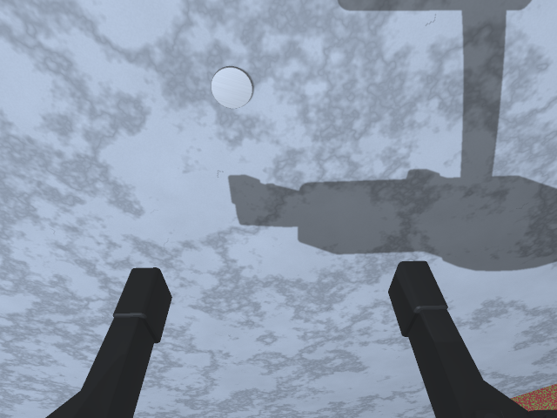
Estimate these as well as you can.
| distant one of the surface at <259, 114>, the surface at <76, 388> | The surface at <76, 388>. |
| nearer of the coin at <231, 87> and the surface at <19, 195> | The coin at <231, 87>. |
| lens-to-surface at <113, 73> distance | 0.140 m. |
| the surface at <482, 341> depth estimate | 0.327 m. |
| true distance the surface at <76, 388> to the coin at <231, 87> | 0.411 m. |
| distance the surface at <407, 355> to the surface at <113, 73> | 0.368 m. |
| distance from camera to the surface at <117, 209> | 0.191 m. |
